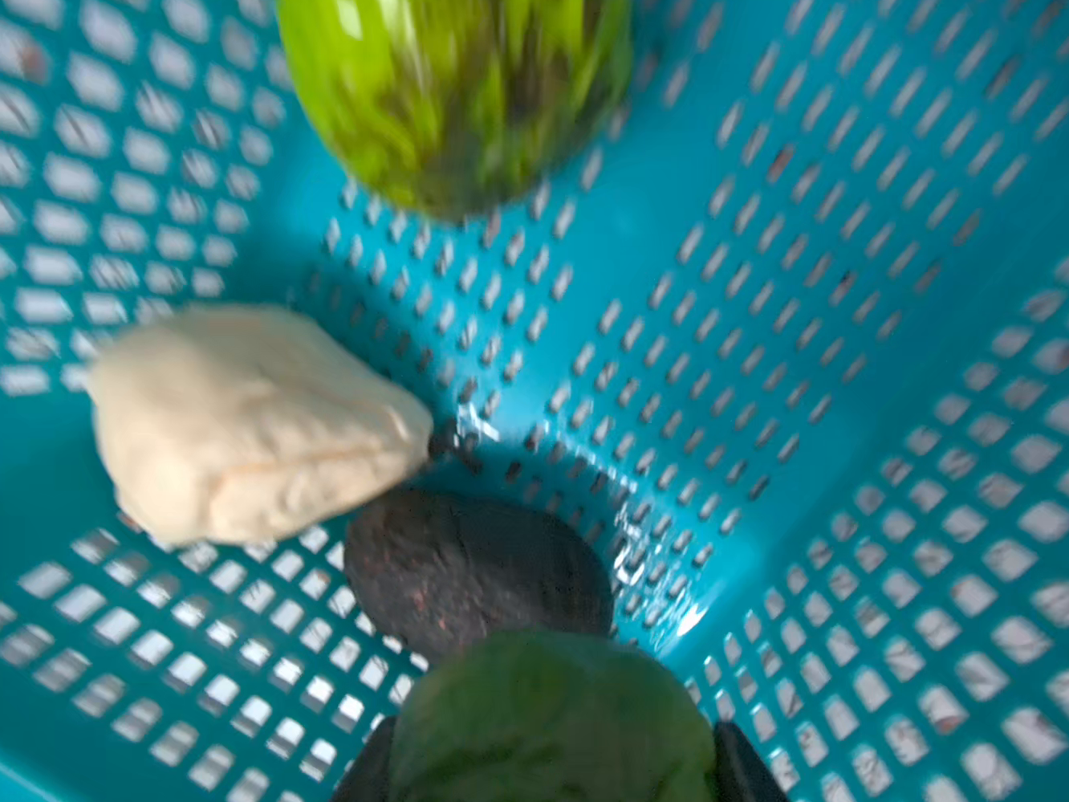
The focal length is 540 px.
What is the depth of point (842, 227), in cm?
15.8
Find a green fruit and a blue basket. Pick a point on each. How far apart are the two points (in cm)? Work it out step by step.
Green fruit: pixel (458, 79), depth ≈ 10.5 cm
Blue basket: pixel (897, 346), depth ≈ 16.4 cm
Difference across the image ≈ 12.8 cm
Depth difference = 16.4 - 10.5 = 5.9 cm
Distance = √(difference across the image² + depth difference²) = √(12.8² + 5.9²) = 14.1 cm
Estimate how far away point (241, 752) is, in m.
0.140
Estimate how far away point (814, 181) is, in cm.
15.6
